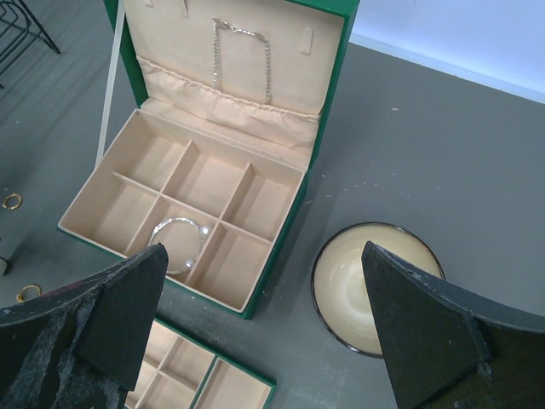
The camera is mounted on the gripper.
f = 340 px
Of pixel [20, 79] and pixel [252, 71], pixel [252, 71] is higher.
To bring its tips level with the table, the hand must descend 25 centimetres.
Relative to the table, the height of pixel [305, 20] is 20 centimetres.
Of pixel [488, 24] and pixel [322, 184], pixel [322, 184] is lower.
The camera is 40 centimetres above the table.
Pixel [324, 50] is 18 centimetres above the table.
